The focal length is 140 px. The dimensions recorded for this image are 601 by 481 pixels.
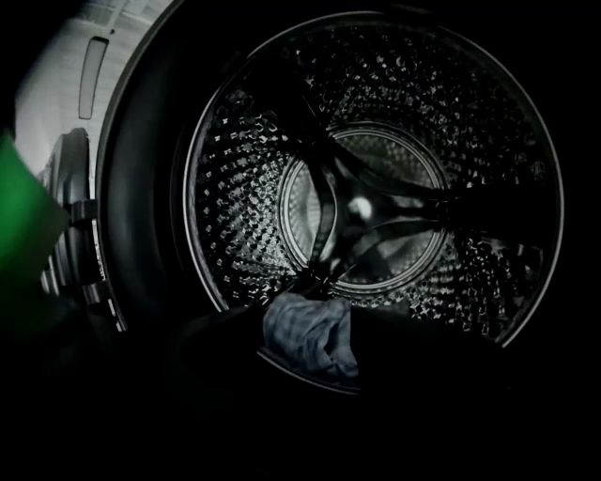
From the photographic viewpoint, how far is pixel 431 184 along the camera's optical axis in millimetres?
318

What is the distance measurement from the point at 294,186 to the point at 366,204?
0.246 metres

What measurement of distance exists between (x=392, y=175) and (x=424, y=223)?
17.1 cm

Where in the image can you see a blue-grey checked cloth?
(301,339)

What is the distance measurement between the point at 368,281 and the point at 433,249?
9.01 inches

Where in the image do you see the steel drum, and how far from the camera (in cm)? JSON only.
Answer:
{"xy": [376, 159], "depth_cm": 36.5}

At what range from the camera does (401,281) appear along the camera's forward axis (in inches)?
15.13

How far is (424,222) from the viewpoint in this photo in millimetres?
342

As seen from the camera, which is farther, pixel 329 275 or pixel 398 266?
pixel 329 275

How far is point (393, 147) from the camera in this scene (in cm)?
33.5

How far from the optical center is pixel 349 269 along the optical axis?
47.2 cm

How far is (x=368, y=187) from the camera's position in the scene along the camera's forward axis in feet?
1.310

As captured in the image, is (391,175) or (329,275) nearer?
(391,175)

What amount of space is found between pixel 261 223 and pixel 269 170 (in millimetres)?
157

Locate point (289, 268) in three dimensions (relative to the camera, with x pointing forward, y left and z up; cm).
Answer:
(46.2, 4.9, -9.2)

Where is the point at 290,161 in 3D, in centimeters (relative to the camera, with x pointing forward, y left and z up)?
(43.7, 4.7, 26.5)

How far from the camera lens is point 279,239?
475mm

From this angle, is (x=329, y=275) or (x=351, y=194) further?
(x=329, y=275)

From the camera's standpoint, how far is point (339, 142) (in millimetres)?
388
